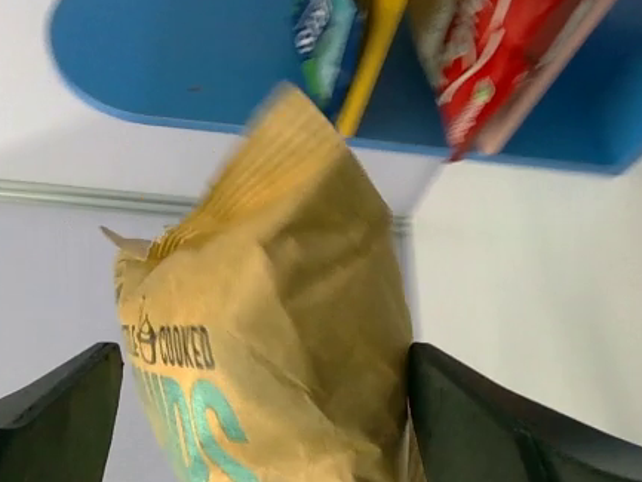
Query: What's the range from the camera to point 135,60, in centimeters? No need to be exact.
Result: 52
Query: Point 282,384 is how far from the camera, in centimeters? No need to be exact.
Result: 12
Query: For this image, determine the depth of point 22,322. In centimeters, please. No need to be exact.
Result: 92
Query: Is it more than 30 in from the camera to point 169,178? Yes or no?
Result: Yes.
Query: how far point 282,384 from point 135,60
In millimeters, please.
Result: 465
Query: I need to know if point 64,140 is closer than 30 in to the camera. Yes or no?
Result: No.
